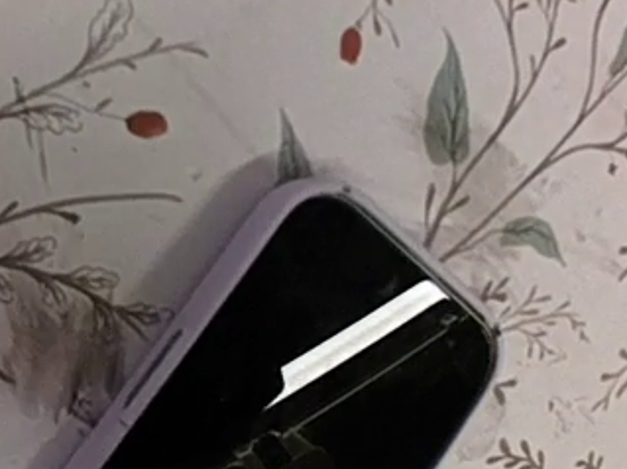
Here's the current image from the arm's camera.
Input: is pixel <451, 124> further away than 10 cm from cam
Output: Yep.
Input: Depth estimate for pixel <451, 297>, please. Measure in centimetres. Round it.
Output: Pixel <451, 297> sits 15 cm from the camera.
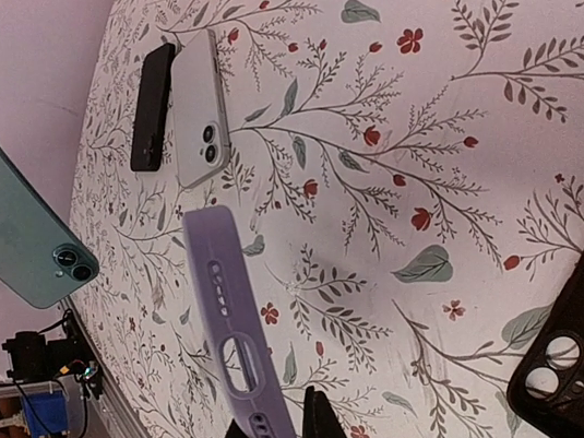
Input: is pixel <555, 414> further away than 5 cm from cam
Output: Yep.
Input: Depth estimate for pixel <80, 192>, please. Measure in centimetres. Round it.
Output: Pixel <80, 192> sits 59 cm from the camera.
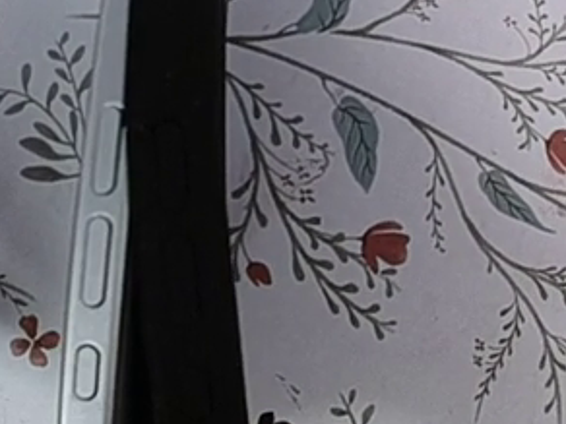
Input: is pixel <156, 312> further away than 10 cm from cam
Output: Nope.
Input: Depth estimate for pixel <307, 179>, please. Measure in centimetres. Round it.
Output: Pixel <307, 179> sits 16 cm from the camera.
